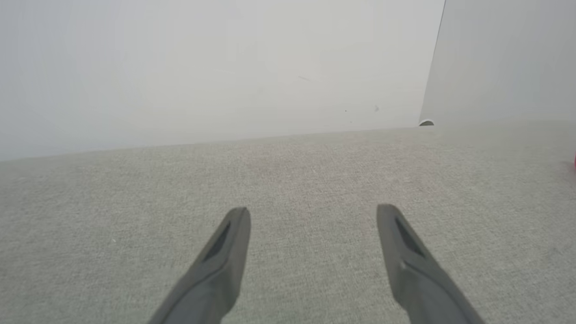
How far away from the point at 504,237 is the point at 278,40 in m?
0.402

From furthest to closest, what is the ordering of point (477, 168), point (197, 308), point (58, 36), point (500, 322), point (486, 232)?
point (58, 36)
point (477, 168)
point (486, 232)
point (500, 322)
point (197, 308)

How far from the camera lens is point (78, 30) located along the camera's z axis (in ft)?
1.443

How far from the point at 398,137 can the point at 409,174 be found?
0.268 feet

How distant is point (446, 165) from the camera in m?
0.306

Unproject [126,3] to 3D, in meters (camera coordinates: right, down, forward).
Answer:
(-0.213, -0.210, 0.439)

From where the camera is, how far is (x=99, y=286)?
0.200 m

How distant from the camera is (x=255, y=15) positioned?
1.556 ft

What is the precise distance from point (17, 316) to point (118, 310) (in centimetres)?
5.6

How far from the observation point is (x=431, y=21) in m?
0.511

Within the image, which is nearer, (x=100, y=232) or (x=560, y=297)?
(x=560, y=297)

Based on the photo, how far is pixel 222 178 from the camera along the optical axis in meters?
0.298

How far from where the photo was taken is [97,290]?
19.8cm

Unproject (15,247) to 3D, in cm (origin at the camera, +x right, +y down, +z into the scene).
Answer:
(-18.7, 5.9, 23.2)

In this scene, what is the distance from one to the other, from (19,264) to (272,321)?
0.565 feet

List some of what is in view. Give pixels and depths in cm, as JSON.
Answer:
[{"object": "white wall", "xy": [163, 34], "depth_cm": 46.6}]

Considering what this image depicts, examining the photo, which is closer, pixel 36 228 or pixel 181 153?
pixel 36 228

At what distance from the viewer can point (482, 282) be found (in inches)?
7.53
